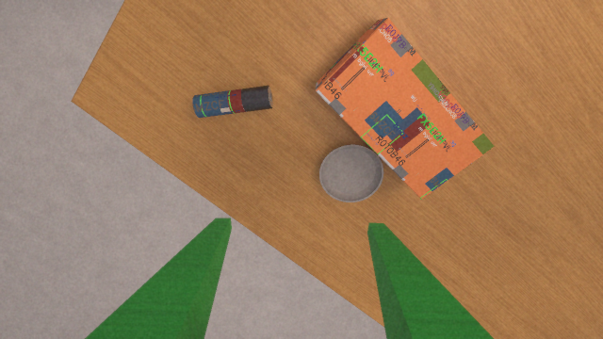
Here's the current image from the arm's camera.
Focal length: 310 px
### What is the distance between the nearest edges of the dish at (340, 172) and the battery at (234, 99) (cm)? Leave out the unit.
7

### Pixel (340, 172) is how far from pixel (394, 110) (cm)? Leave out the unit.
9

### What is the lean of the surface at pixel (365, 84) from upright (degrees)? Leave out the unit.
90

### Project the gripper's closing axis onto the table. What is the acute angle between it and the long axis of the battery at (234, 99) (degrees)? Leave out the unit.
10

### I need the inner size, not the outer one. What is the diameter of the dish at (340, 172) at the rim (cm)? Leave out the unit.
6

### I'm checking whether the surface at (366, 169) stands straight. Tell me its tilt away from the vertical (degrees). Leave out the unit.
90

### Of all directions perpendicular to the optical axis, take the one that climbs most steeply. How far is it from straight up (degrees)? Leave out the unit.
66

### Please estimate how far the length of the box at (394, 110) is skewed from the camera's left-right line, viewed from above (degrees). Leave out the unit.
44

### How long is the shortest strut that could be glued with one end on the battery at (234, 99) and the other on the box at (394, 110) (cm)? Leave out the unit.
4

